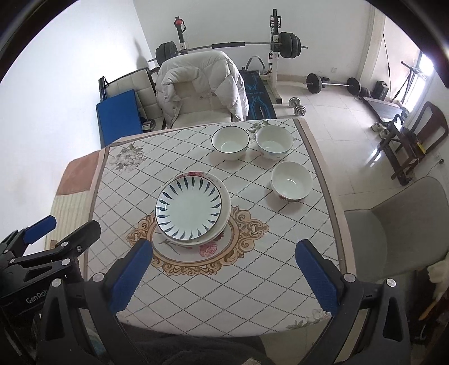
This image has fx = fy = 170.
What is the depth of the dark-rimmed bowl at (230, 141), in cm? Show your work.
Physical span ≈ 10.6 cm
Opposite edges: (220, 152), (244, 129)
Span in pixels = √((244 − 220)² + (152 − 129)²) = 33 px
Distance = focal length × physical span / span in pixels = 170 × 10.6 / 33 = 54.6 cm
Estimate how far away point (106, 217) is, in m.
0.493
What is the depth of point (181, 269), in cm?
40.2
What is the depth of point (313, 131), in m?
1.480
